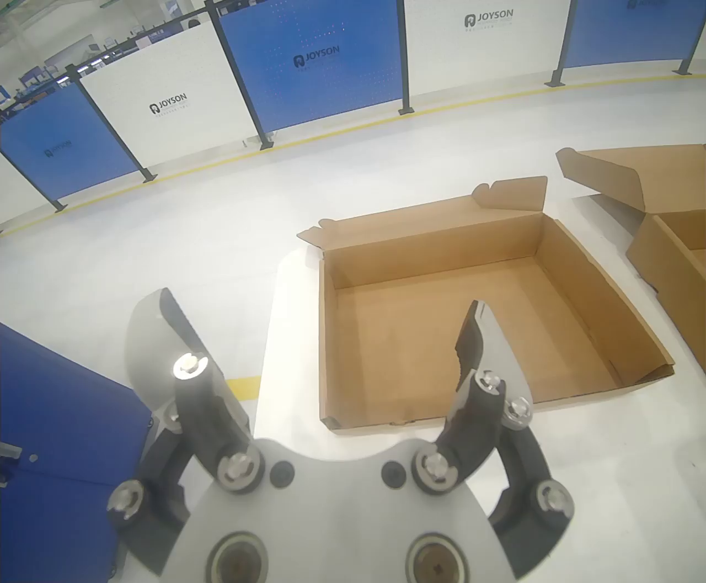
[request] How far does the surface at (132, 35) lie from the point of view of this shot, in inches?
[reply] I'd estimate 93 in.
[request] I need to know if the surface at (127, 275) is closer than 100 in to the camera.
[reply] yes
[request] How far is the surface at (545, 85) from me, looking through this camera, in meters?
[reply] Looks like 2.53 m.
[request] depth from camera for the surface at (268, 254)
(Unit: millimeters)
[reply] 1742 mm or so.
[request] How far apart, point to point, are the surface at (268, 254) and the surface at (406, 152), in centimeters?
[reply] That's roughly 147 cm.
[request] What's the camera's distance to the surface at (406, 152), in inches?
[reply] Somewhere near 87 in.
